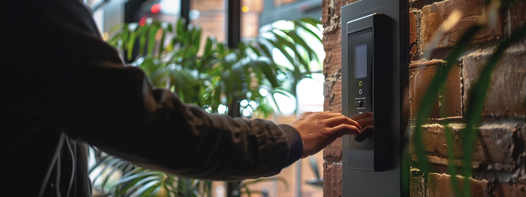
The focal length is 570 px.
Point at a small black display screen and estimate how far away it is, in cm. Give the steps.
Location: (361, 61)
Edge pixels: (360, 77), (361, 44)
Size in the image = √((361 − 360)² + (77 − 44)²) = 33 px
Actual size ≈ 8.0 cm
Depth = focal length × actual size / size in the image = 570 × 8.0 / 33 = 138.2 cm
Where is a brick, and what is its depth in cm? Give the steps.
Location: (483, 147)
Edge pixels: (411, 138), (513, 146)
Size in the image = √((513 − 411)² + (146 − 138)²) = 102 px
Actual size ≈ 20.9 cm
Depth = focal length × actual size / size in the image = 570 × 20.9 / 102 = 116.8 cm
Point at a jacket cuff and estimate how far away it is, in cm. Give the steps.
Location: (292, 143)
Edge pixels: (288, 125), (296, 160)
Size in the image = √((296 − 288)² + (160 − 125)²) = 36 px
Actual size ≈ 7.9 cm
Depth = focal length × actual size / size in the image = 570 × 7.9 / 36 = 125.1 cm
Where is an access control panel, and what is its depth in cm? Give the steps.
Location: (367, 88)
Edge pixels: (367, 16), (369, 169)
Size in the image = √((369 − 367)² + (169 − 16)²) = 153 px
Actual size ≈ 36.7 cm
Depth = focal length × actual size / size in the image = 570 × 36.7 / 153 = 136.7 cm
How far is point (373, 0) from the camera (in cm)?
139.1
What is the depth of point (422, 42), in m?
1.306
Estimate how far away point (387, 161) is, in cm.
134.2
